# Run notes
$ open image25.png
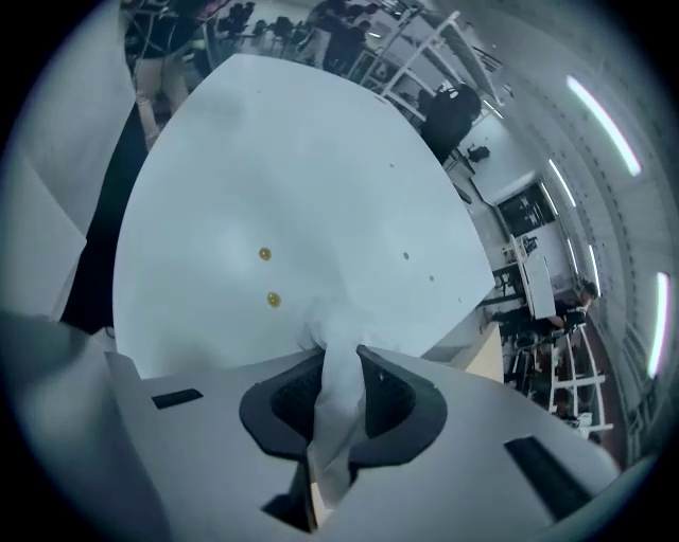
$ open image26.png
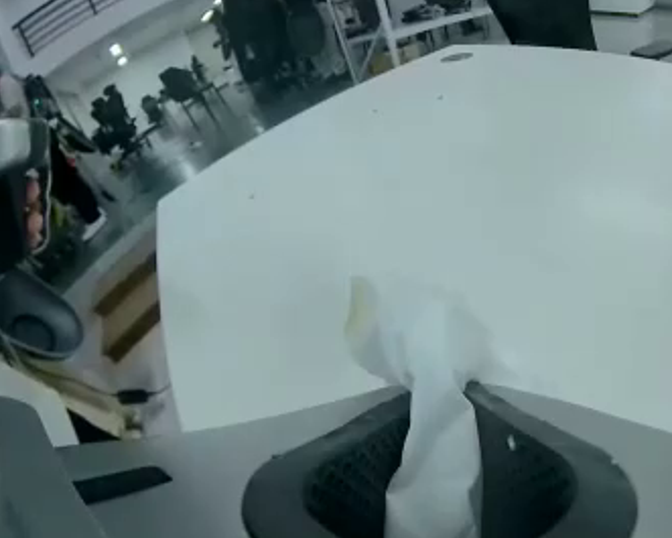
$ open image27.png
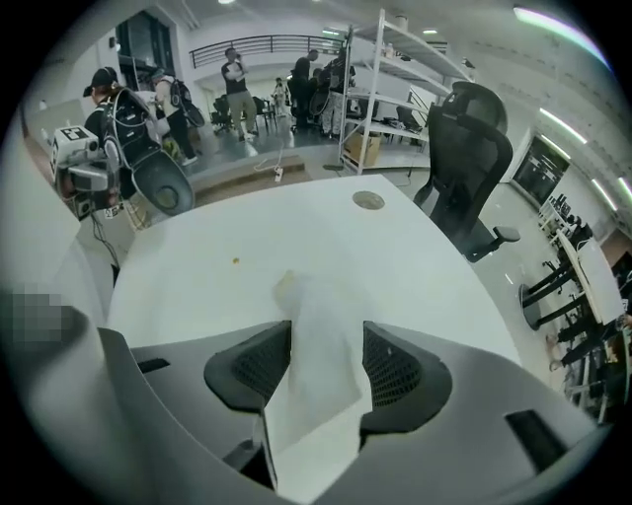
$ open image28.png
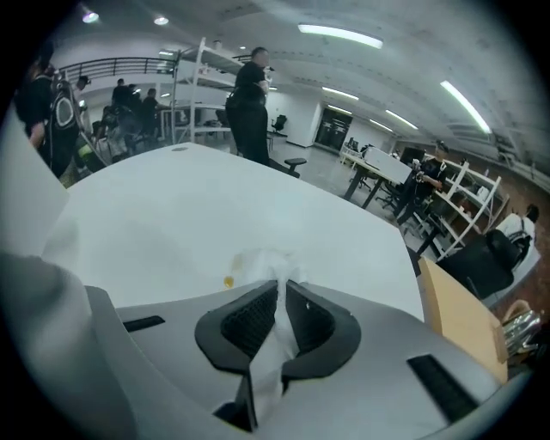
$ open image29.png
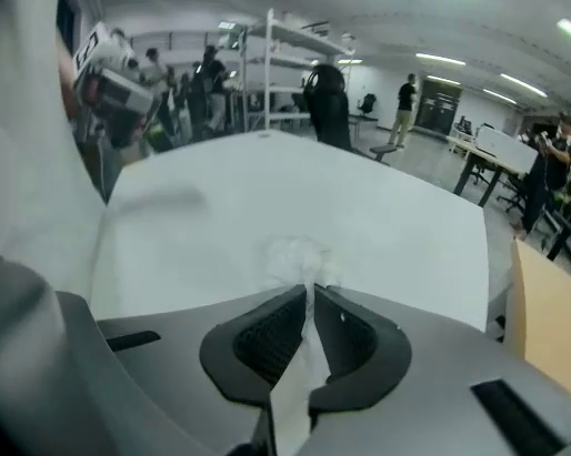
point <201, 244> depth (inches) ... 8
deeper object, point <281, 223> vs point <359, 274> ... point <281, 223>
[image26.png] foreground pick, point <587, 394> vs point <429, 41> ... point <587, 394>
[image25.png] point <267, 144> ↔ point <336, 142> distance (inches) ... 4
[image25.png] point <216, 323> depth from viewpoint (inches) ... 3
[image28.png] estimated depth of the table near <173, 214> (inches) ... 6
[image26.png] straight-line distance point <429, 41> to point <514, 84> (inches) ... 136
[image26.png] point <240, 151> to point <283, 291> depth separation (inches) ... 10
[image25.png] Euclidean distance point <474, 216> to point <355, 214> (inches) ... 175
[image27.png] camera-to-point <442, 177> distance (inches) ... 22
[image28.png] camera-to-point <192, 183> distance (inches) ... 8
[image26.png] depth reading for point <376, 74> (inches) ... 84
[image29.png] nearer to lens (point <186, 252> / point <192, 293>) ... point <192, 293>
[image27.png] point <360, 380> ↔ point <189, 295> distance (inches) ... 9
